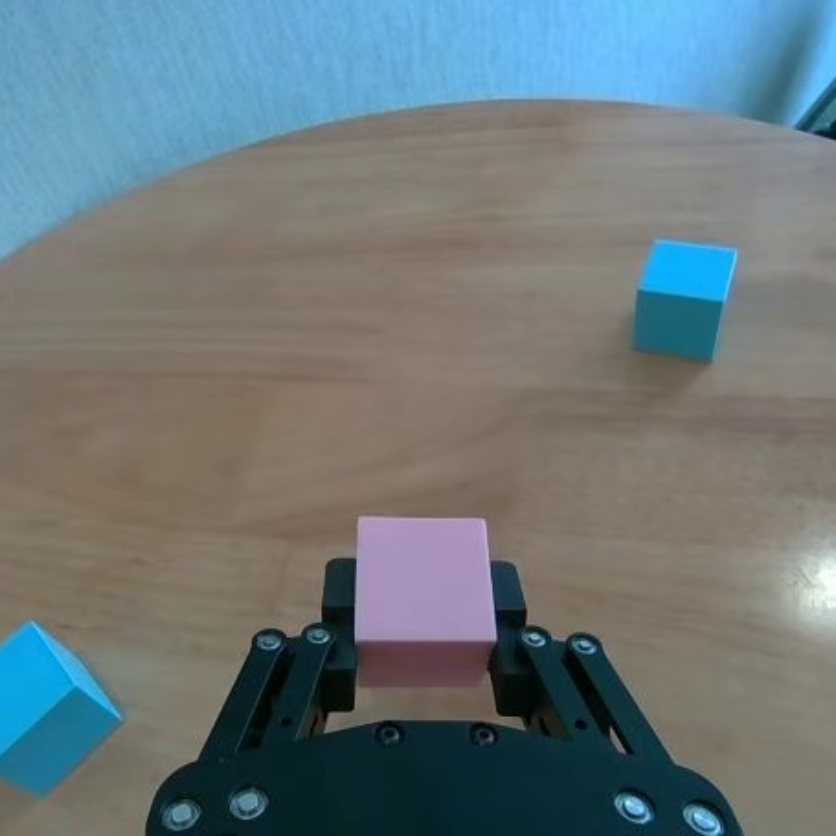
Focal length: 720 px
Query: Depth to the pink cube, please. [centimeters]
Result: ~14.5 cm
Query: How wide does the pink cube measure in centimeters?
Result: ~2.8 cm
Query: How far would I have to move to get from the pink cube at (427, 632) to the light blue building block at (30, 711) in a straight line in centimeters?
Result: ~12.3 cm
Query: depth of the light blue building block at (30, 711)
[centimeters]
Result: ~19.7 cm
